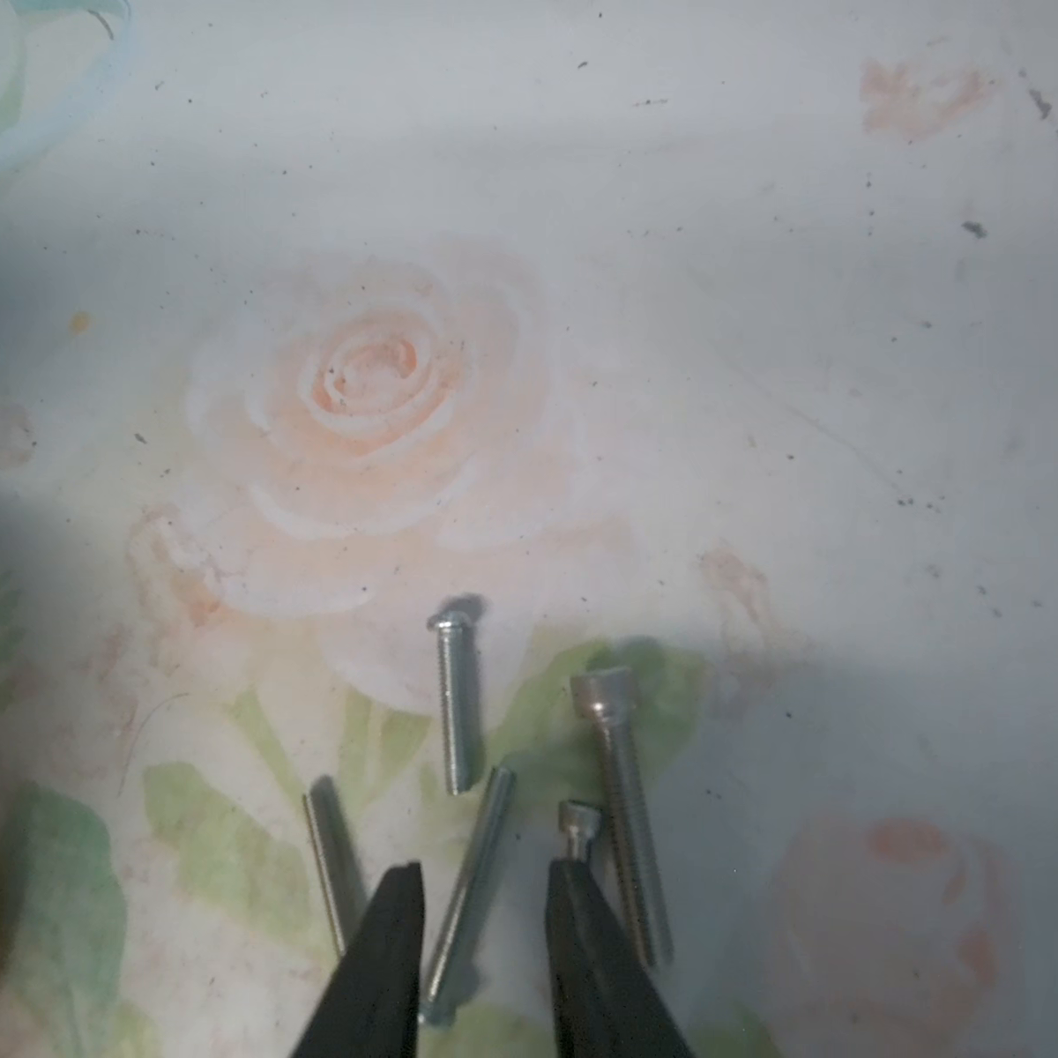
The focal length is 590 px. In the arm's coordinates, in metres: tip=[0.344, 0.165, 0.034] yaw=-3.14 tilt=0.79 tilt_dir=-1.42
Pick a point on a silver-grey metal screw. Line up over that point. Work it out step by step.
Silver-grey metal screw: at (605, 692)
Spot straight below the gripper: (490, 865)
Error right in the image ≈ 0.024 m
Error up in the image ≈ 0.031 m
Image right, in the arm's axes = (cos(yaw), sin(yaw)) = (cos(-3.14), sin(-3.14)) = (-1.000, -0.002)
Image up, in the arm's axes = (-sin(yaw), cos(yaw)) = (0.002, -1.000)
Move = error right * image right + error up * image up = 0.024 * (-1.000, -0.002) + 0.031 * (0.002, -1.000) = (-0.024, -0.031) m
New position = tip + move = (0.344, 0.165) + (-0.024, -0.031) = (0.320, 0.134) m
Length of the move = sqrt((-0.024)^2 + (-0.031)^2) = 0.039 m
Already lined up (within 0.02 m)? 0.039 >= 0.02, so no
